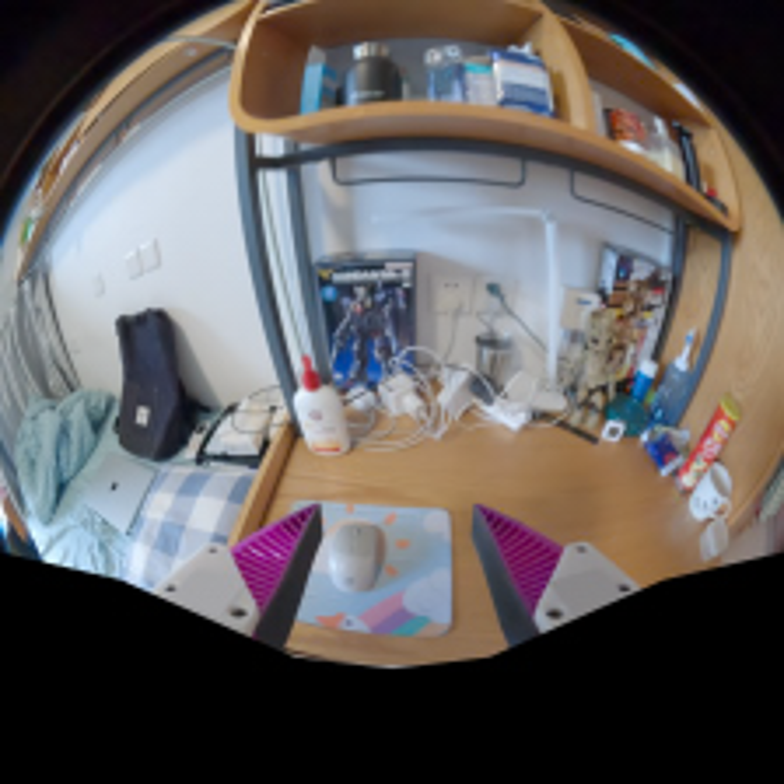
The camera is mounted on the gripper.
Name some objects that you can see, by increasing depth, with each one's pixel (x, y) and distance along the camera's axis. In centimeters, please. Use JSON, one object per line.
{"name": "pastel mouse pad", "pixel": [411, 596], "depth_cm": 34.5}
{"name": "white computer mouse", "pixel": [355, 551], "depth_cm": 37.4}
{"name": "white bottle with red pump", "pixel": [320, 414], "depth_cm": 49.0}
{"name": "robot model kit box", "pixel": [365, 299], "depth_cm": 56.2}
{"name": "black backpack", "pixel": [155, 414], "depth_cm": 72.7}

